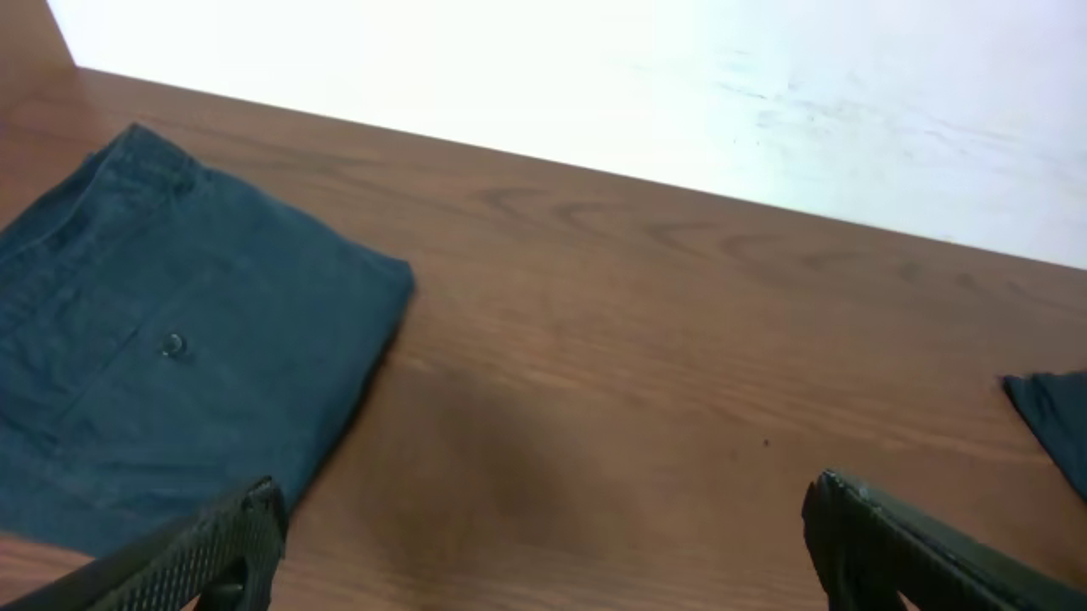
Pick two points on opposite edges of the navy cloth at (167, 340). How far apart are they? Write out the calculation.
True size ≈ 26.2 cm
Edge pixels: (62, 545), (247, 186)
Size in pixels = √((247 - 62)² + (545 - 186)²) = 404 px
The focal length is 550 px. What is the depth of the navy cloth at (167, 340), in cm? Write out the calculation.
Depth = focal length × true size / size in pixels = 550 × 26.2 / 404 = 35.7 cm
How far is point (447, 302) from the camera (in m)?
0.522
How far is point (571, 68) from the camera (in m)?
0.617
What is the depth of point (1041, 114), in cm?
61.6
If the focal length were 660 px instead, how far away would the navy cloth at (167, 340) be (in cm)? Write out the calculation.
Depth = focal length × true size / size in pixels = 660 × 26.2 / 404 = 42.8 cm
